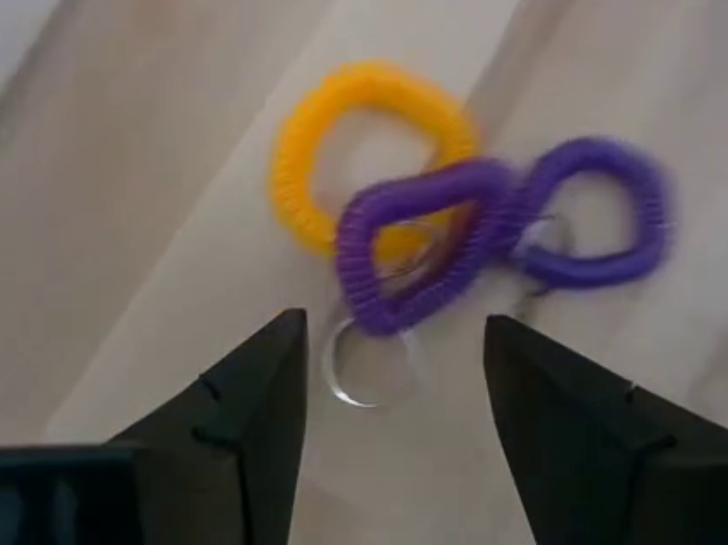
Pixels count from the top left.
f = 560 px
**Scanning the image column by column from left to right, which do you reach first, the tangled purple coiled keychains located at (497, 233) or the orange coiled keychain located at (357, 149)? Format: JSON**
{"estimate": "the orange coiled keychain"}

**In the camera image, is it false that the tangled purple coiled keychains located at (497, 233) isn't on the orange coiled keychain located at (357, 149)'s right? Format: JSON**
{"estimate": "yes"}

